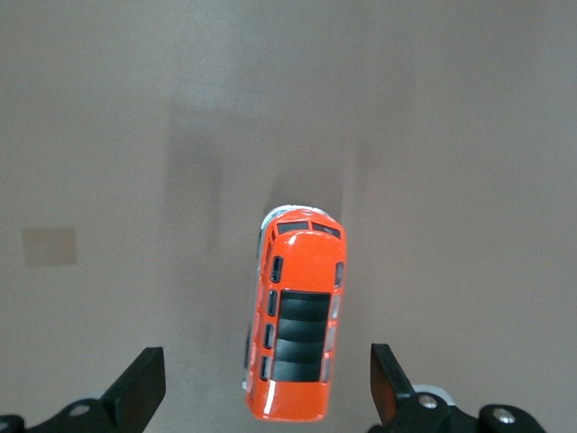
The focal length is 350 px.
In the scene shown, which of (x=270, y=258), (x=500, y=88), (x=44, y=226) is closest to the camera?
(x=270, y=258)

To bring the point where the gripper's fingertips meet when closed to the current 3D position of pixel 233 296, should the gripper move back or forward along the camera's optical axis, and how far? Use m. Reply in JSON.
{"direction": "forward", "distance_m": 0.068}

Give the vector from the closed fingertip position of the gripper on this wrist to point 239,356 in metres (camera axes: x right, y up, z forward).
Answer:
(-0.025, -0.030, 0.071)

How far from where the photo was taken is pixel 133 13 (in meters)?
0.211

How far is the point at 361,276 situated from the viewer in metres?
0.243

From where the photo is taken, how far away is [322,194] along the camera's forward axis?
0.235 m

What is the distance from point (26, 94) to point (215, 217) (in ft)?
0.434

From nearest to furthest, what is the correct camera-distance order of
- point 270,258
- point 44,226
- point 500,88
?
point 270,258 < point 44,226 < point 500,88

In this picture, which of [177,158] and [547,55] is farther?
[547,55]

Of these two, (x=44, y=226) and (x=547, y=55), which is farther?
(x=547, y=55)

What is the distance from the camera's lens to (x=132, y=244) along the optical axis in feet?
0.722

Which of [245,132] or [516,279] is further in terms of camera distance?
[516,279]

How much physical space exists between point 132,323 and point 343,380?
0.149 meters

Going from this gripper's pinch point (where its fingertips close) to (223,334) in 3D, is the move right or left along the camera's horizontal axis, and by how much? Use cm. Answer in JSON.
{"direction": "left", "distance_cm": 3.5}

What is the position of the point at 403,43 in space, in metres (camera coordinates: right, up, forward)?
(0.076, 0.120, 0.236)

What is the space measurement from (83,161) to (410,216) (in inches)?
8.52

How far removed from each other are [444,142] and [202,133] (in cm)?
16.6

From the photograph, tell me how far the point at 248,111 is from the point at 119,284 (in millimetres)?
138

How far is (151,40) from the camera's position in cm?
21.3

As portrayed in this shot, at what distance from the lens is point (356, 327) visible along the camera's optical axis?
0.246 meters

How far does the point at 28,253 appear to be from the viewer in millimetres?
212

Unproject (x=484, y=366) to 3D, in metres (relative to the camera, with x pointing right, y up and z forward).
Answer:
(0.147, -0.111, 0.263)

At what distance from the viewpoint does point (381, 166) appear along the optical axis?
0.787ft

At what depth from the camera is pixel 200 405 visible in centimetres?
23.4

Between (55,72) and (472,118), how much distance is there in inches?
10.78

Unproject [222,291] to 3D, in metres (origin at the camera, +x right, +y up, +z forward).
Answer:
(-0.046, -0.047, 0.230)

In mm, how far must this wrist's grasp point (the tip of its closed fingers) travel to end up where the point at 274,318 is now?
23
